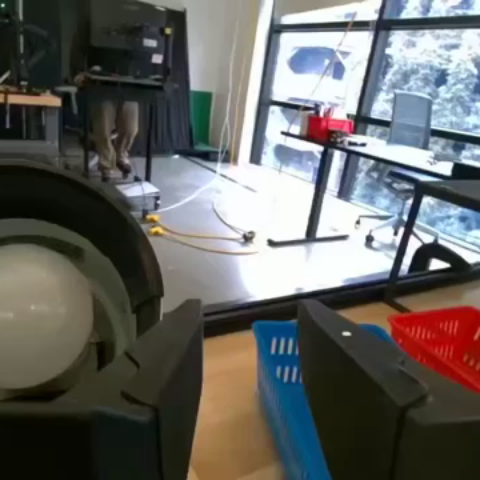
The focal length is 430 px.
The forward distance from the fingertips along the approach axis to the red basket at (455, 339) is 0.266 m.
The left-right offset of the red basket at (455, 339) with respect to the end effector is 0.229 m right.
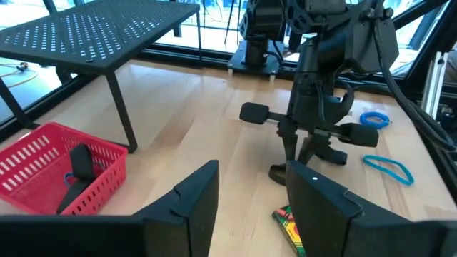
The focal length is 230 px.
The forward distance from the fingertips along the approach axis to the red basket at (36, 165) is 0.200 m.
The left-right offset of the red basket with respect to the end effector is 0.296 m left.
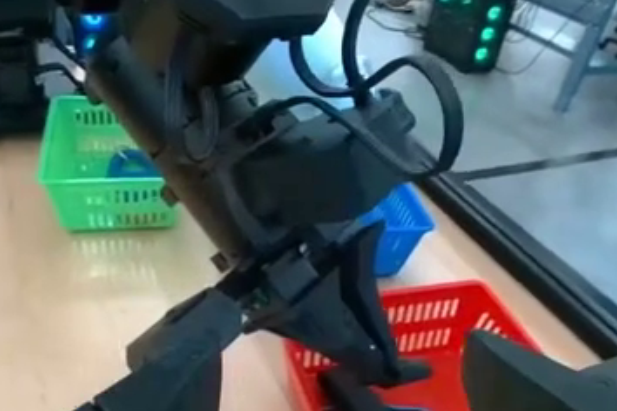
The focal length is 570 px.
The forward distance from the fingertips along the approach axis to the red basket at (436, 312) is 0.254 m.
The left-right offset of the blue basket at (417, 225) with respect to the end effector is 0.084 m right.
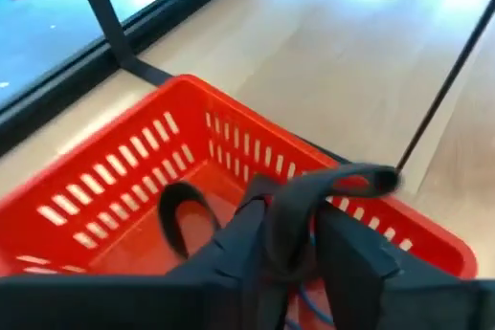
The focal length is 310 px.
The forward distance from the fingertips along the approach axis to the red basket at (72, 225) is 0.031 m.
The left-right offset of the red basket with respect to the end effector is 0.100 m left.
